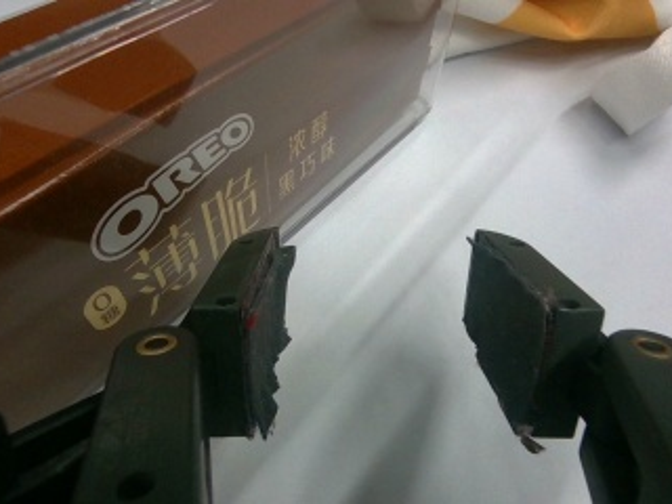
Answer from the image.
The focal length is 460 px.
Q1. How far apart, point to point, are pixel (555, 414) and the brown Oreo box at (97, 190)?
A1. 0.084 m

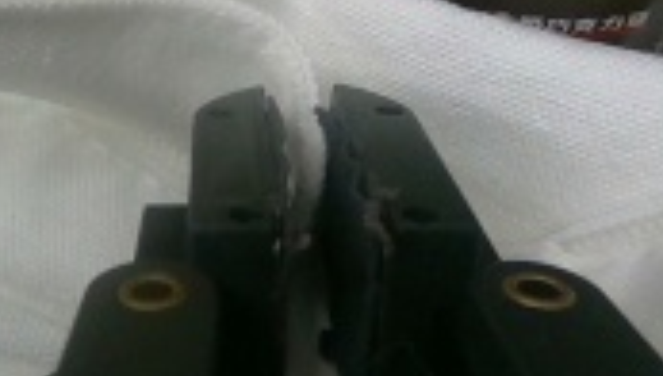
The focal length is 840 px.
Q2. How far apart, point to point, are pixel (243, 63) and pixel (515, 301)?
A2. 0.039 m

